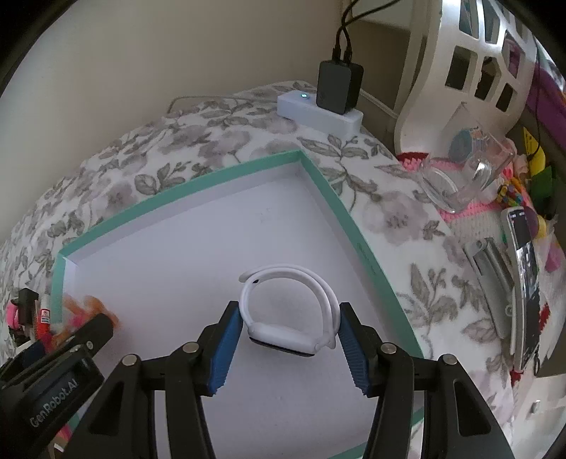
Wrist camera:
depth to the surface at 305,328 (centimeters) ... 14
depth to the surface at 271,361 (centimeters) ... 13
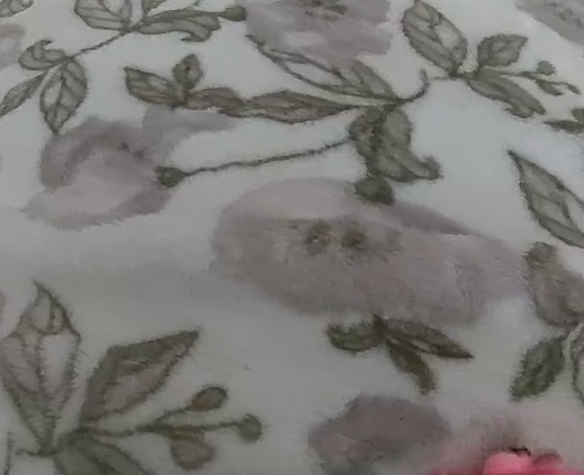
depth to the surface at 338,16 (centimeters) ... 19
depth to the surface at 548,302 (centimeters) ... 12
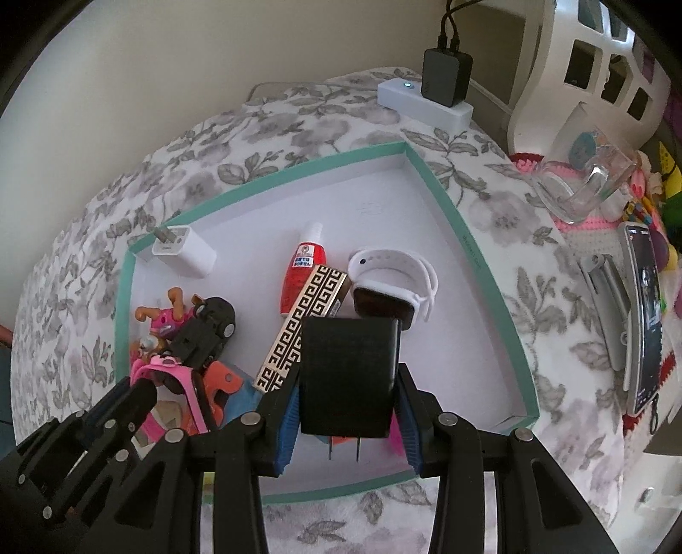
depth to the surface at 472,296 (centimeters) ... 17
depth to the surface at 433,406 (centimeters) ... 8
